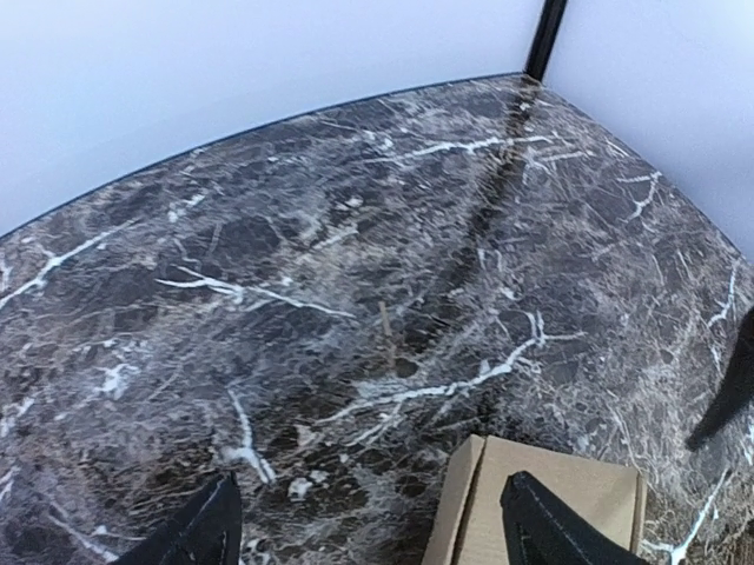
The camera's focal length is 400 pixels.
Looking at this frame, should the TCP go left to align with the box near (606,493)? No
If we only count the gripper's forward direction, how far is the box near (606,493) from the fingertips, in centimetres? 5.2 centimeters or so.
To aim at the box near (606,493), must I shift up or down in what my camera sees? The gripper should go down.
